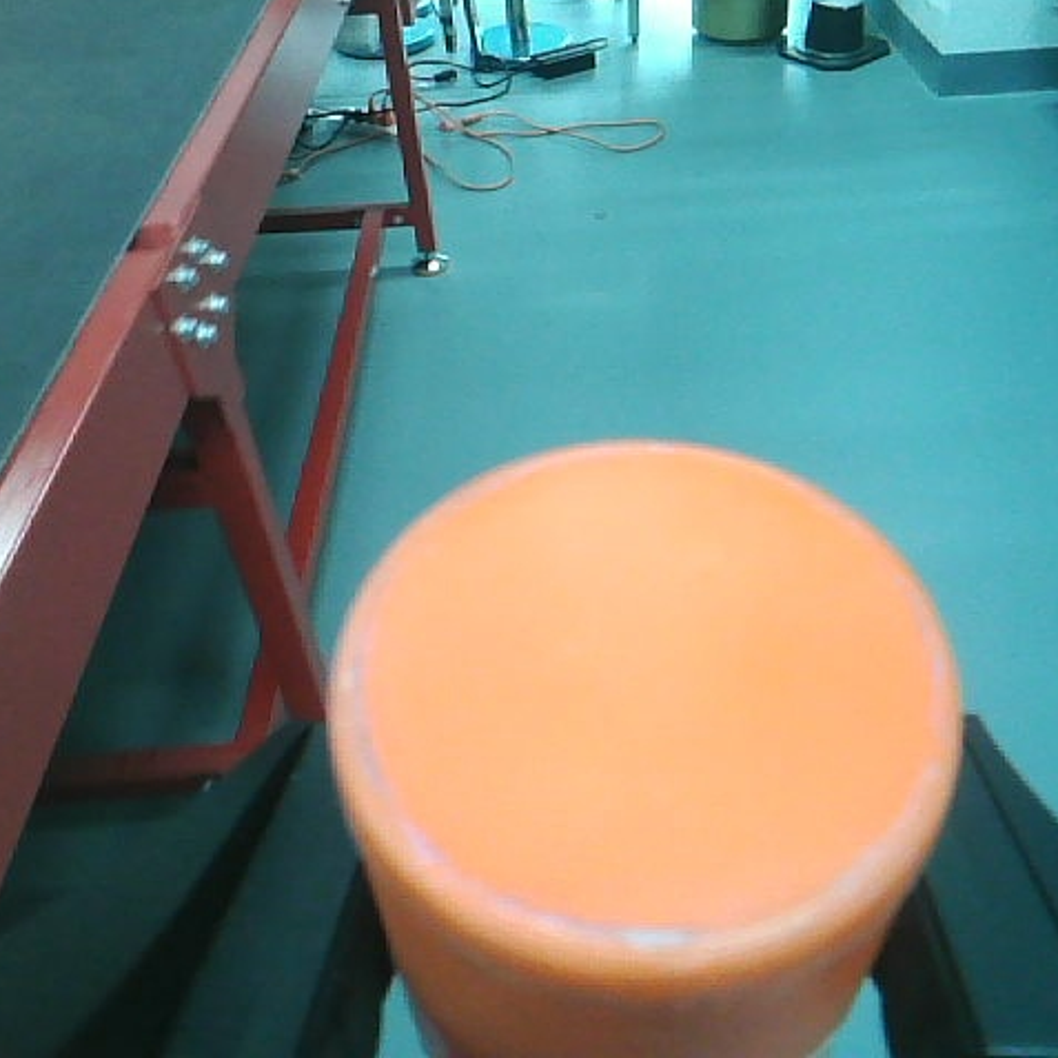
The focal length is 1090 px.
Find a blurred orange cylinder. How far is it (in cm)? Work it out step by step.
Position in the image: (650, 684)
Edge pixels: (331, 749), (959, 749)
Apparent size = 959 - 331 = 628 px
Physical size ≈ 4.8 cm
Distance = focal length · physical size / apparent size = 1090 · 4.8 / 628 = 8.3 cm
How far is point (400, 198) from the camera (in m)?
2.548
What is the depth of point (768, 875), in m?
0.077
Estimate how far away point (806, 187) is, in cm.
248.1
